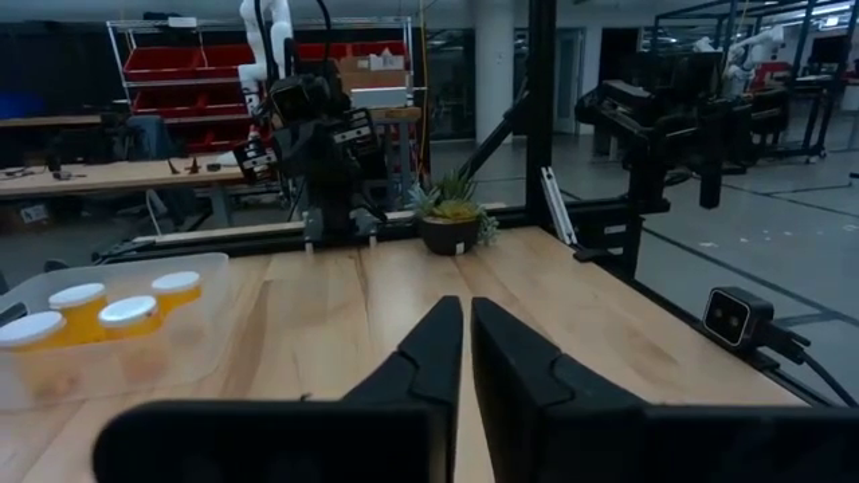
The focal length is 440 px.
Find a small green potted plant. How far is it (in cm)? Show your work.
Pixel: (458, 226)
Opposite edges: (442, 179), (465, 251)
Apparent size = sqrt((465 - 442)**2 + (251 - 179)**2) = 76 px
Physical size ~ 12.2 cm
Depth = focal length * physical size / apparent size = 440 * 12.2 / 76 = 70.6 cm
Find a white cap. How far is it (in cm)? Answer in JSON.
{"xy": [82, 294], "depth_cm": 43.0}
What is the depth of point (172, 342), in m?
0.39
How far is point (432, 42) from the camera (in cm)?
464.6
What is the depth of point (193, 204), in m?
3.48
